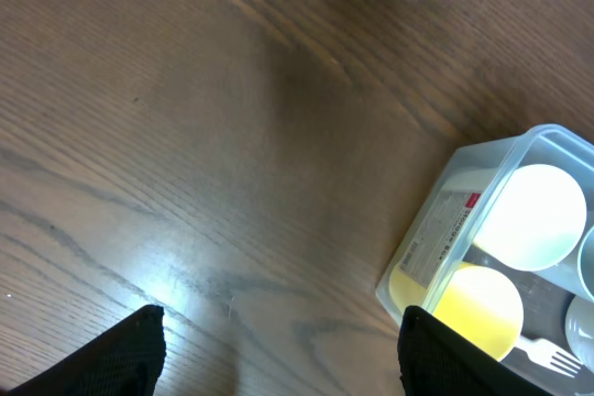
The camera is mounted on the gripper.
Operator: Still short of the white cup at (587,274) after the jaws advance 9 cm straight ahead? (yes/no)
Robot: yes
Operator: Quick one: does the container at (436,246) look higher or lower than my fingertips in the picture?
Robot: higher
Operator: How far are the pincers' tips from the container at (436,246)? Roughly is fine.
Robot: 21 cm
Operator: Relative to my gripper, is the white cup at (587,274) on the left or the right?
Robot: right
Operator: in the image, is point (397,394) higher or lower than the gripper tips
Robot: lower
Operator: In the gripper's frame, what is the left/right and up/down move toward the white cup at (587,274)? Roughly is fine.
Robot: right 23 cm, then down 9 cm
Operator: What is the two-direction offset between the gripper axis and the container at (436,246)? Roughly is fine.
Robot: right 12 cm, then down 8 cm
